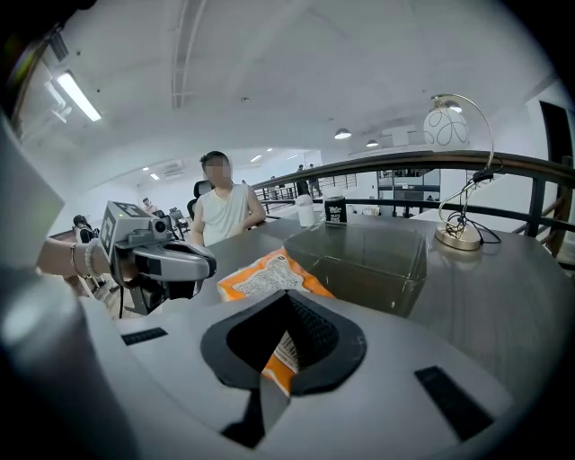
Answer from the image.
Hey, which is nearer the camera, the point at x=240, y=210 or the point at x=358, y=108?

The point at x=240, y=210

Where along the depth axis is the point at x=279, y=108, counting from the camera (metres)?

3.10 m

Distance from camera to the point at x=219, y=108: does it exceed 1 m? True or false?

True

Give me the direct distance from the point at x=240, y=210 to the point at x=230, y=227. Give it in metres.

0.14 m

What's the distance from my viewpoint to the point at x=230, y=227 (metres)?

0.90 m

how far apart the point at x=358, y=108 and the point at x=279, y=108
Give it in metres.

2.47 m

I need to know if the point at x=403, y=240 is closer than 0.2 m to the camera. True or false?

False

